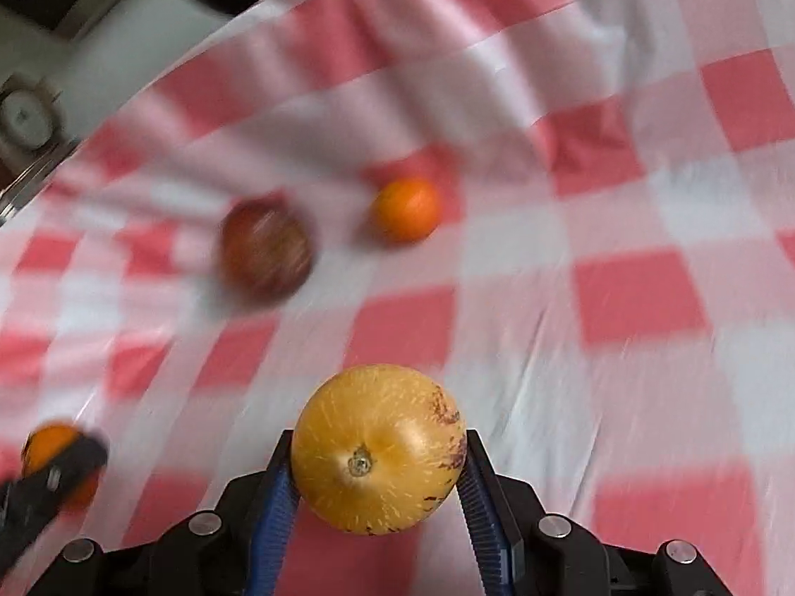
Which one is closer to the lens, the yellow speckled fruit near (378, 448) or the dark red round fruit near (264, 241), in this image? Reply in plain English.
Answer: The yellow speckled fruit is nearer.
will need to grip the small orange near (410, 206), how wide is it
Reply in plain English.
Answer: 4 centimeters
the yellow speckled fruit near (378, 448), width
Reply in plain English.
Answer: Looks like 4 centimeters.
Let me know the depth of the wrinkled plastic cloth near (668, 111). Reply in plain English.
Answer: I'd say 18 centimeters.
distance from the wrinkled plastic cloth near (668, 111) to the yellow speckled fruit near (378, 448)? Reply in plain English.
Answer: Around 23 centimeters.
